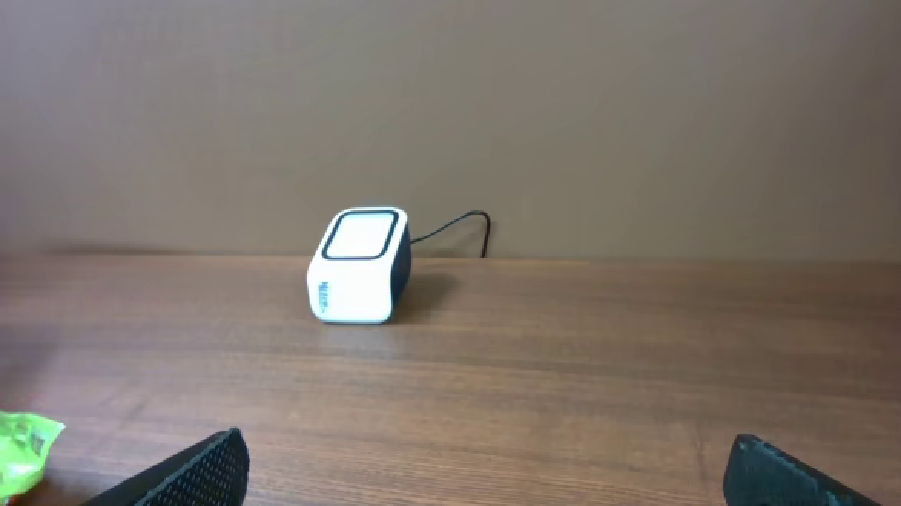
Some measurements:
From the jaws, how far left or right is the green packet?
[1] 29.5 centimeters to the right [2] 29.5 centimeters to the left

2

How far forward is the green packet, measured from the fingertips along where the gripper points?
[1] 10.3 centimeters [2] 17.3 centimeters [3] 6.2 centimeters [4] 3.7 centimeters

2

